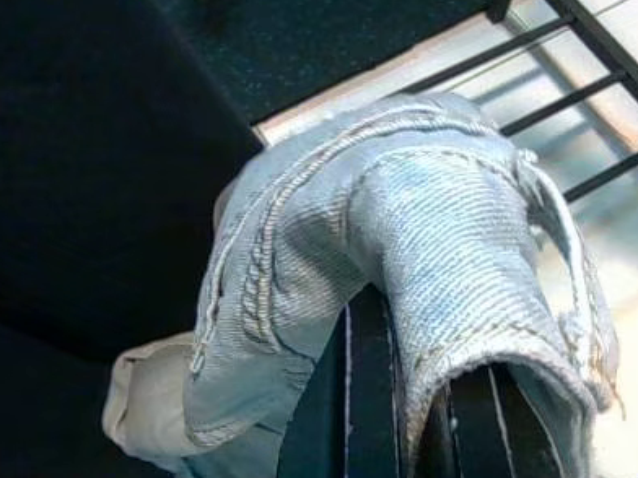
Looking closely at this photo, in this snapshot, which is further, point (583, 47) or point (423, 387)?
point (583, 47)

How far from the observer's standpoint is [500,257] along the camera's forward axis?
3.31 inches

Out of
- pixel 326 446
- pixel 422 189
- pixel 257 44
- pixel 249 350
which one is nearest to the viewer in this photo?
pixel 326 446

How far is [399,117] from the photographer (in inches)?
5.17

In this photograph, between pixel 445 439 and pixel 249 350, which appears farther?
pixel 249 350

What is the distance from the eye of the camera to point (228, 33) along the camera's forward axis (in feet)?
3.210

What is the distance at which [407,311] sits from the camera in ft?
0.262

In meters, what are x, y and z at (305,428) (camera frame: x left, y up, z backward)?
(0.001, -0.021, -0.074)

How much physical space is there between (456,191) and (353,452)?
0.140 feet

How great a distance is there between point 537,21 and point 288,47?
38.3 centimetres

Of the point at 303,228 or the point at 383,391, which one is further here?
the point at 303,228

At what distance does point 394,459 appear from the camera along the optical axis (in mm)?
69

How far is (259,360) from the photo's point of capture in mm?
152

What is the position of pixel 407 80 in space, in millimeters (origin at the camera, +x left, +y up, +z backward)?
(-129, 231, -950)

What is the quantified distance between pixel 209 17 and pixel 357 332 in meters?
0.988

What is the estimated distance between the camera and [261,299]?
5.59 inches

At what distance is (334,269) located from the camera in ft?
0.417

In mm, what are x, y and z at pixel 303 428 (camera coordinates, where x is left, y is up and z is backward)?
(2, -21, -74)

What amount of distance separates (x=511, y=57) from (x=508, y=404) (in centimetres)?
97.7

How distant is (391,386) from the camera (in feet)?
0.247

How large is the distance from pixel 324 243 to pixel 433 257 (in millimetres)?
43

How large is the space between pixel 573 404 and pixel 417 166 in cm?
4.4

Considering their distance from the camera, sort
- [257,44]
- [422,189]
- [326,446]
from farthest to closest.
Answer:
[257,44], [422,189], [326,446]
